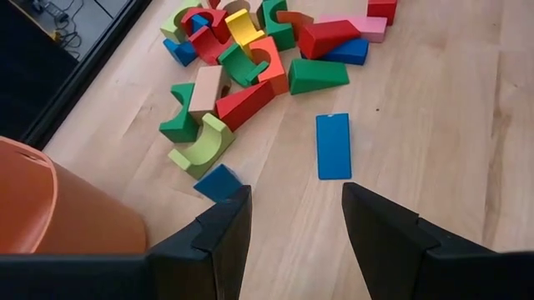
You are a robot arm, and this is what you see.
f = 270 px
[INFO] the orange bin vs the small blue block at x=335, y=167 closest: The orange bin
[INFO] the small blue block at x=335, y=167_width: 1.1 inches
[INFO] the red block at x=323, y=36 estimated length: 2.5 inches
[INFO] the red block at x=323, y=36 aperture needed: 1.2 inches
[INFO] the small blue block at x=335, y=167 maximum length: 2.3 inches
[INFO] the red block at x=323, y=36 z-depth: 11.1 inches
